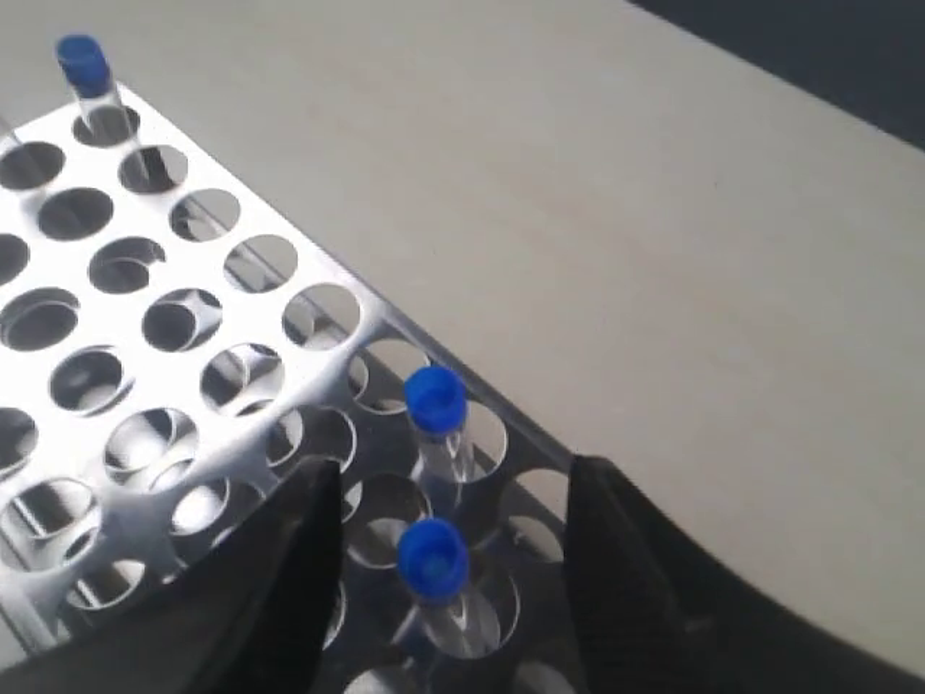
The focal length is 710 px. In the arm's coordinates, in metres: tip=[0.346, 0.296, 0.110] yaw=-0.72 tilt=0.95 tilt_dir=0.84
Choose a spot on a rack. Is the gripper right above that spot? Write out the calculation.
Rack: at (276, 289)
Going straight down, the gripper lands at: (456, 519)
Gap right in the image ≈ -0.050 m
Gap up in the image ≈ 0.078 m
Image right, in the arm's axes = (cos(yaw), sin(yaw)) = (cos(-0.72), sin(-0.72)) = (0.752, -0.659)
Image up, in the arm's axes = (-sin(yaw), cos(yaw)) = (0.659, 0.752)
Move = gap right · image right + gap up · image up = -0.050 · (0.752, -0.659) + 0.078 · (0.659, 0.752) = (0.014, 0.092) m
Target = tip + move = (0.346, 0.296) + (0.014, 0.092) = (0.360, 0.388) m
Distance to move = √(0.014² + 0.092²) = 0.093 m
Lined up (within 0.02 m)? 0.093 ≥ 0.02, so no
